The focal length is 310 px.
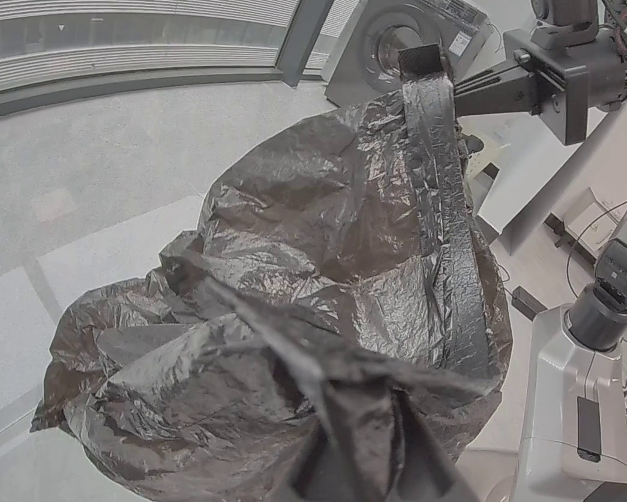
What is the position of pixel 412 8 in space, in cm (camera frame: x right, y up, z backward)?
(46.7, 123.7, -124.3)

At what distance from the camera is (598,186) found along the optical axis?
147.6 centimetres

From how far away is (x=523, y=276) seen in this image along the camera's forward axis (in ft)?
4.123

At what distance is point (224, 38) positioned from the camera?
1.277m

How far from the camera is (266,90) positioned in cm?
152.1

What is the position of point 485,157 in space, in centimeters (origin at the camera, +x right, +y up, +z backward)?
(86.8, 47.3, -138.0)

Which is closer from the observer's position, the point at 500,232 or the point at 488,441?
the point at 488,441

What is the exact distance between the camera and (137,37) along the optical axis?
978mm

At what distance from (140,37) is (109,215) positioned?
79.2 centimetres

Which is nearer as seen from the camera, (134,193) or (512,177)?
(134,193)

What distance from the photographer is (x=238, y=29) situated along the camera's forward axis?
4.201 feet

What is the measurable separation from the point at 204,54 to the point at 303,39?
610 mm

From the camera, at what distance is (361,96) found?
5.336 feet

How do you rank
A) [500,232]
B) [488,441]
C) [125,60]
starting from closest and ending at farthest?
[488,441] → [125,60] → [500,232]

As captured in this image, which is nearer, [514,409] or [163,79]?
[514,409]

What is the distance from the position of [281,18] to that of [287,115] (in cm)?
58.8

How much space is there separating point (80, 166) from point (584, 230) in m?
2.597

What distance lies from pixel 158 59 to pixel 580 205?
2.558 metres

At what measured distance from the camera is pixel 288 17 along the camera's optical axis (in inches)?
55.97

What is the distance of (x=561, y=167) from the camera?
3.550ft

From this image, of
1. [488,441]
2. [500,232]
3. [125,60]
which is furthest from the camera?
[500,232]

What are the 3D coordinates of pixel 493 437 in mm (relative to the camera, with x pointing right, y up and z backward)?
(452, -511, -676)

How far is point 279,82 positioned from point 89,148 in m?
1.162
